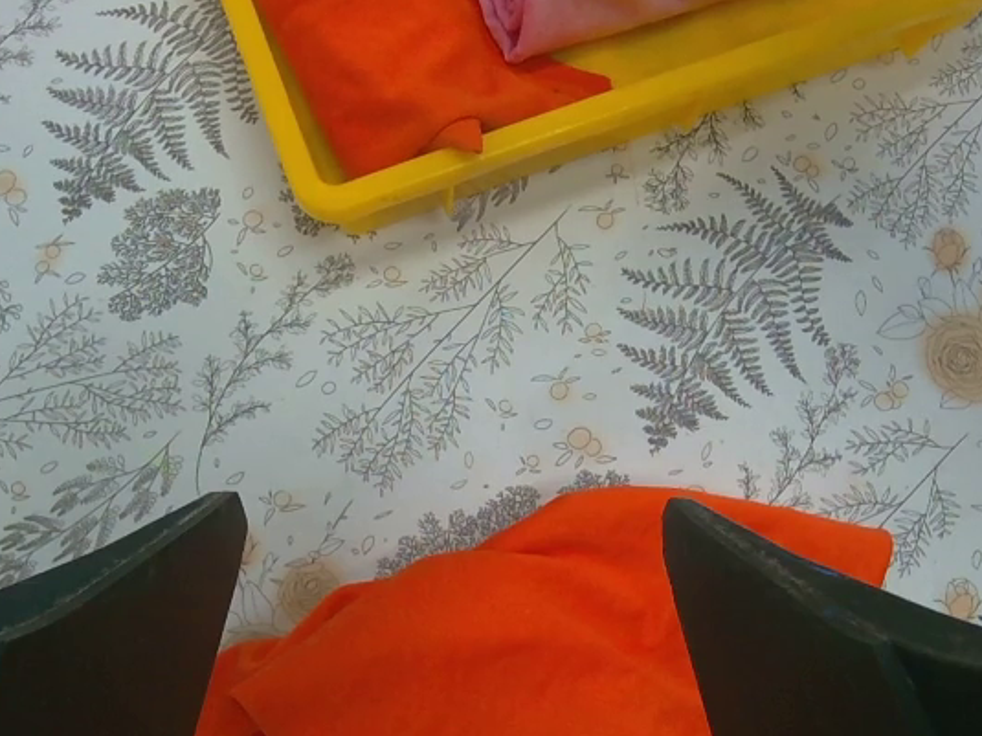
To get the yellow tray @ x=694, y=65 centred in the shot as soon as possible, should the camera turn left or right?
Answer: right
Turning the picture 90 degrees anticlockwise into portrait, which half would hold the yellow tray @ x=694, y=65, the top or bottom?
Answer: top
